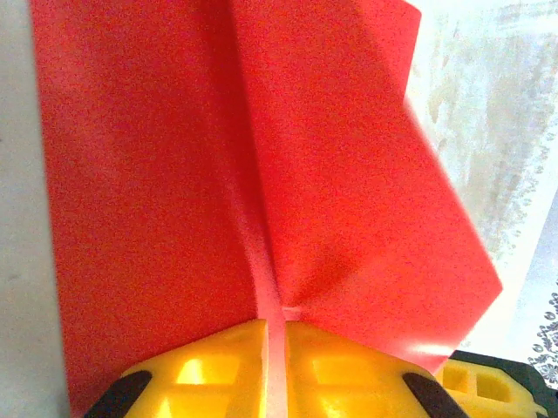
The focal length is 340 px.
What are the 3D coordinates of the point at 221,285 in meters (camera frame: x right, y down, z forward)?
(-0.012, 0.017, 0.079)

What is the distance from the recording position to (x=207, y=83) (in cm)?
6.6

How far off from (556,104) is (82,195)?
0.41 meters

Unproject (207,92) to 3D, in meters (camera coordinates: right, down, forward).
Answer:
(-0.013, -0.023, 0.066)

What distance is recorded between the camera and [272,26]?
74 millimetres

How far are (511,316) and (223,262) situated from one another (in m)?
0.69

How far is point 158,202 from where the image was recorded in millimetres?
63

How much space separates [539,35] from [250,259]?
25.0 centimetres

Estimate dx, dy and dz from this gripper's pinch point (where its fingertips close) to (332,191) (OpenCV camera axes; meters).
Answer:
(0.016, -0.040, 0.002)

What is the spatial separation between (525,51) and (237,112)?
0.22m

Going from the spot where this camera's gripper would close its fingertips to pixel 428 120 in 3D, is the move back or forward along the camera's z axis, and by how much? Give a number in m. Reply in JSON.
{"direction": "forward", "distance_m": 0.041}

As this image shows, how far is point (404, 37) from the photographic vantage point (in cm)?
10.3

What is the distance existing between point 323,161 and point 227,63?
0.119 feet

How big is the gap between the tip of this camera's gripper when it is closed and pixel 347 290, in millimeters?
27

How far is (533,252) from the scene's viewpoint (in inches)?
20.60

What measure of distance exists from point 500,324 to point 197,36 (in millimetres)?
575

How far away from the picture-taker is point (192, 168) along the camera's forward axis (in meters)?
0.07

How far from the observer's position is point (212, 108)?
6.8cm

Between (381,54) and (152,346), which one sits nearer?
(152,346)

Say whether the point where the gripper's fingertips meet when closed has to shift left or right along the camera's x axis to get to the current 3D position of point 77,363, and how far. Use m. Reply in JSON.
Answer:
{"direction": "left", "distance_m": 0.035}

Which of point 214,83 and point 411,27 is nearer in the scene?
point 214,83

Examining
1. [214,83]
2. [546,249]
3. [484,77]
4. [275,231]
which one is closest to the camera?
[214,83]

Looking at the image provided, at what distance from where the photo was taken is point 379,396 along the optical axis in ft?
0.19

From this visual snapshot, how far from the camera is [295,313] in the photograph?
0.325 ft

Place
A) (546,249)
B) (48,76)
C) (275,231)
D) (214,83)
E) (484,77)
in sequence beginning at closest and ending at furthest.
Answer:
(48,76), (214,83), (275,231), (484,77), (546,249)

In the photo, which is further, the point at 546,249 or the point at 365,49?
the point at 546,249

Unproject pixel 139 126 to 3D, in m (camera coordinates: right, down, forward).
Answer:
(-0.022, -0.014, 0.057)
